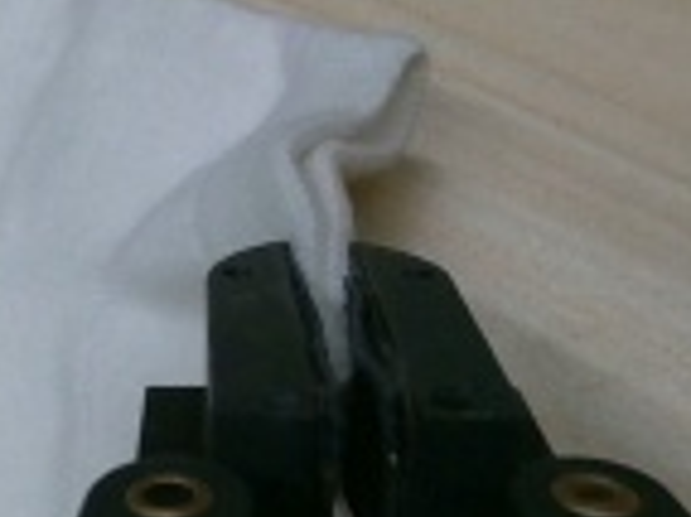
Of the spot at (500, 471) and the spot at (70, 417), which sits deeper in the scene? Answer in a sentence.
It's the spot at (70, 417).

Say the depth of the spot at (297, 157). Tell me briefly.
Estimated at 116 millimetres.

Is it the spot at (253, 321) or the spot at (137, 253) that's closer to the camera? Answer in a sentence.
The spot at (253, 321) is nearer the lens.

